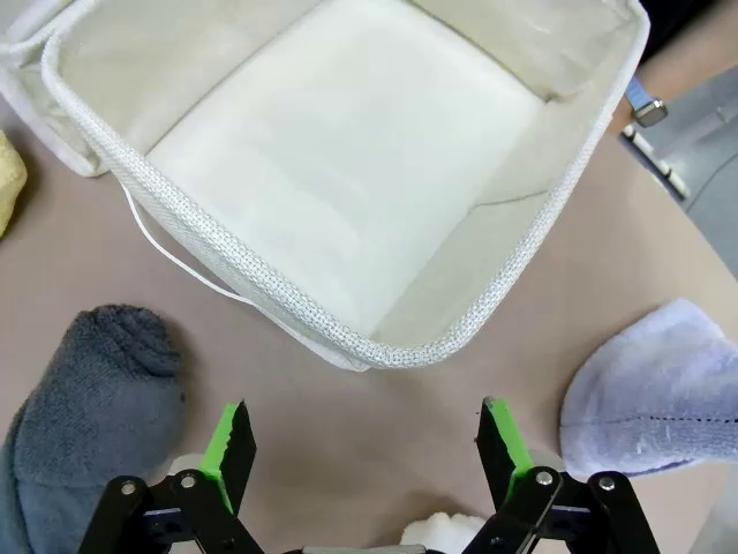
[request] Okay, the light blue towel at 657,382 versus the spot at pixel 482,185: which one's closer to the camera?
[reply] That's the light blue towel at 657,382.
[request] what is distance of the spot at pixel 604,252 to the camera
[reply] 29.8 centimeters, roughly.
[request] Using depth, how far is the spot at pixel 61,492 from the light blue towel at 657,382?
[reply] Roughly 29.2 centimeters.
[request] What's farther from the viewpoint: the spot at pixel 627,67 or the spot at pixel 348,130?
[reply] The spot at pixel 348,130, it's more distant.
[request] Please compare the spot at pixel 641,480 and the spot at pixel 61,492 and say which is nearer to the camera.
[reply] Pretty sure it's the spot at pixel 61,492.
